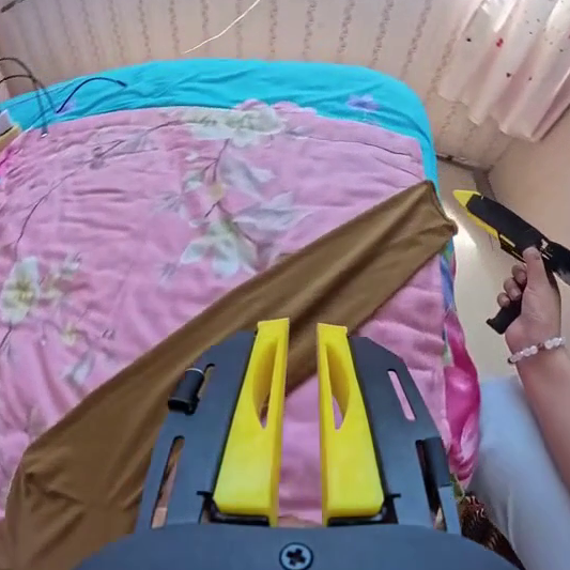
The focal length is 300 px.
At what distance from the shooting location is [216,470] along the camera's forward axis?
6.2 cm

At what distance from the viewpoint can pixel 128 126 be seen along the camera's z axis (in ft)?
1.486

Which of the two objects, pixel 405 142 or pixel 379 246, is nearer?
pixel 379 246

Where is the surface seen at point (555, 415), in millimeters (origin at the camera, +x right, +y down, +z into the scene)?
(269, 122, 203)

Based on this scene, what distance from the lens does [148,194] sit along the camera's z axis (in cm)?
38.6

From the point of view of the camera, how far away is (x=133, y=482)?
0.219m

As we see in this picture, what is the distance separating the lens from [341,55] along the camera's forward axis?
0.922 meters

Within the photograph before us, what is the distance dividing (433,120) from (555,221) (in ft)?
2.104

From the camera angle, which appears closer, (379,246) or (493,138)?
(379,246)

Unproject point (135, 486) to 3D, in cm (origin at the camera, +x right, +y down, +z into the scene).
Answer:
(-14.2, 17.7, 21.7)

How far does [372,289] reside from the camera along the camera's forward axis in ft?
1.041

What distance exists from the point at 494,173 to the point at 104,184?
5.086 feet

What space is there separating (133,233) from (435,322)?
14.92 inches

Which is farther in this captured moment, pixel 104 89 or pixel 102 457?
pixel 104 89

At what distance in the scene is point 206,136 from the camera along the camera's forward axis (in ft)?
1.403

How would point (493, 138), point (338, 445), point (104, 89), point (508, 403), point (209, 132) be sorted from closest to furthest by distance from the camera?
point (338, 445) → point (508, 403) → point (209, 132) → point (104, 89) → point (493, 138)

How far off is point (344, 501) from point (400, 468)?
1.6 centimetres

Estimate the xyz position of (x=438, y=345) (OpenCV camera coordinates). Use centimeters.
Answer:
(17.1, 6.5, 30.2)

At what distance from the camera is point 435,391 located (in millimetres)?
276

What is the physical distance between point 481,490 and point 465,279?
905 mm

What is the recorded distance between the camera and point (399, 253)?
0.341m

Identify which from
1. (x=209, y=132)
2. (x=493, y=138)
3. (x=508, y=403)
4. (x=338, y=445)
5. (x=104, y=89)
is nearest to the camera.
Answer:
(x=338, y=445)

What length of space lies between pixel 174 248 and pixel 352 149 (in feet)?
0.950
